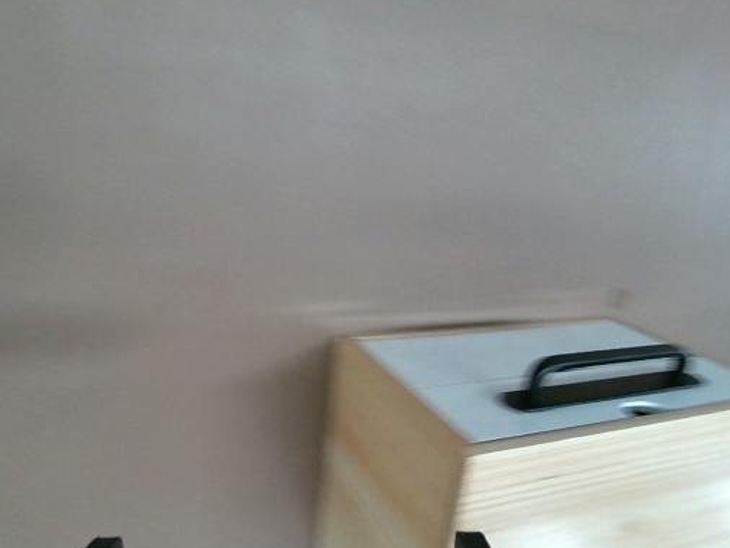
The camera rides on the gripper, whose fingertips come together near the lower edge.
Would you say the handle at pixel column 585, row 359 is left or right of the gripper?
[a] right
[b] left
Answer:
[a]
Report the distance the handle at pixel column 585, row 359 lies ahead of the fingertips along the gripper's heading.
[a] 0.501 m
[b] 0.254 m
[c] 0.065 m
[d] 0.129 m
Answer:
[b]
